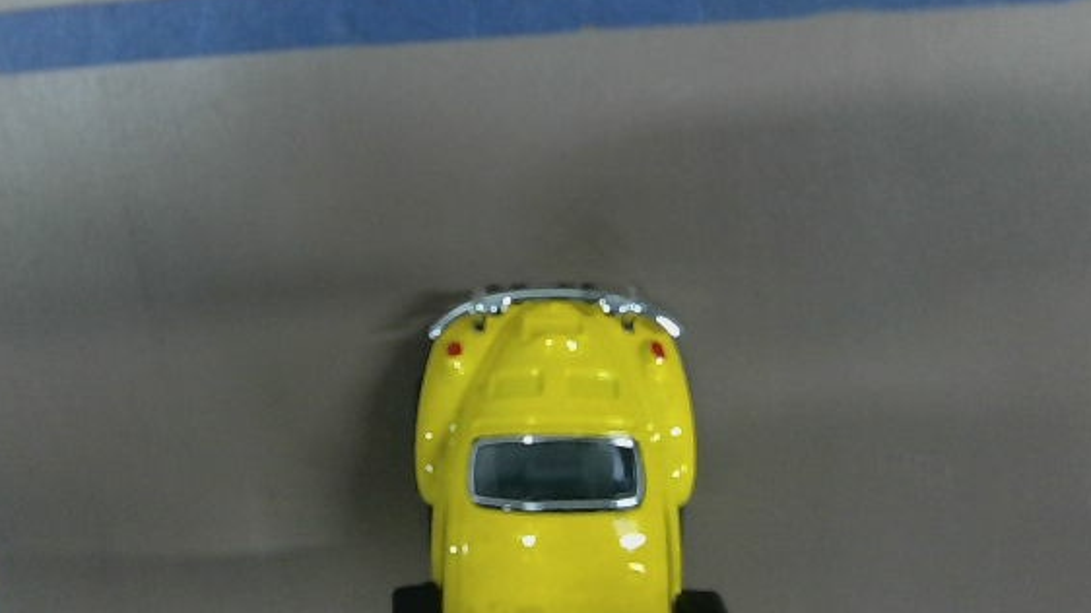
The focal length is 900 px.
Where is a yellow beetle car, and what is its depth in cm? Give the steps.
Position in the image: (554, 433)
Edge pixels: (431, 535), (680, 535)
Span in the image = 680 - 431 = 249 px
True span: about 4.0 cm
Distance = focal length * true span / span in the image = 900 * 4.0 / 249 = 14.5 cm
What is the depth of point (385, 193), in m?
0.156
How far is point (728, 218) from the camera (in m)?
0.153
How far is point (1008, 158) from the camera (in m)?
0.146
